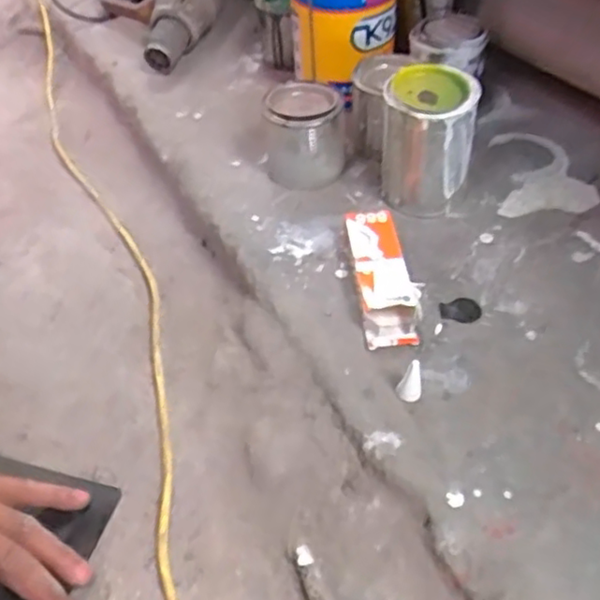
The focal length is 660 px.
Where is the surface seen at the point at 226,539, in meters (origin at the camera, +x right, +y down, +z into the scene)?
(-0.047, 0.156, 0.428)

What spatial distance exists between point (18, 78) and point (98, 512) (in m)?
0.633

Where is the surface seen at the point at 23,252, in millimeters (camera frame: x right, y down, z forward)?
(-263, -46, 630)

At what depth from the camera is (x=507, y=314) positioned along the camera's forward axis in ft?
1.594

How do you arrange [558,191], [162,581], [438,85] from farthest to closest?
[558,191], [438,85], [162,581]

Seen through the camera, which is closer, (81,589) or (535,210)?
(81,589)

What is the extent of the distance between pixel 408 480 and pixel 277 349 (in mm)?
145

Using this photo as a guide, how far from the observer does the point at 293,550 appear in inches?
16.55

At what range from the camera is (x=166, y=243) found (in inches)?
24.85

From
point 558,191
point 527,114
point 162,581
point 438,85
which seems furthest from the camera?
point 527,114

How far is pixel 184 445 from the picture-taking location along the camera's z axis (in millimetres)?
474

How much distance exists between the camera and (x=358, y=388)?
0.456m

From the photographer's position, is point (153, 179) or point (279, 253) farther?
point (153, 179)

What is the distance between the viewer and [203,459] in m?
0.465

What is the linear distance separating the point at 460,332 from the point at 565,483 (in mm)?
128

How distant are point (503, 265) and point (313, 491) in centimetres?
23.0

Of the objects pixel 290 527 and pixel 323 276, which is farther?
pixel 323 276

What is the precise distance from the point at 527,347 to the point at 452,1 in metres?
0.381

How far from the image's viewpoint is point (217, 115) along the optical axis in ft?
2.166

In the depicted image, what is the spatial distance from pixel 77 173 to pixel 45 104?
0.160 metres

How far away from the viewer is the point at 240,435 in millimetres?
470

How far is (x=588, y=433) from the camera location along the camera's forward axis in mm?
419

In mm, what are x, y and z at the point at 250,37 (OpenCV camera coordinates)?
(-59, -314, 787)
